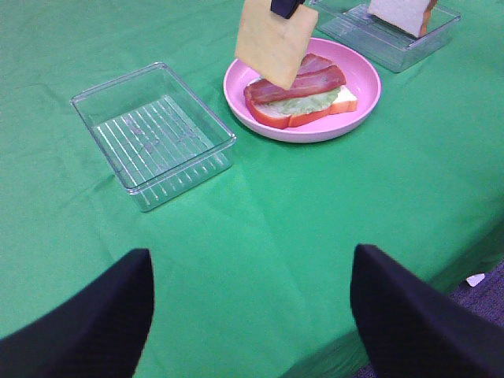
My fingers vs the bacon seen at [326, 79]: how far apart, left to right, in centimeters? right 10.8
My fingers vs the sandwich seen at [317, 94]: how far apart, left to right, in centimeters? right 9.4
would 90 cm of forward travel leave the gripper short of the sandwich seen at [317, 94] no
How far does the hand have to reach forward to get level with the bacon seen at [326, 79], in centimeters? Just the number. 42.9
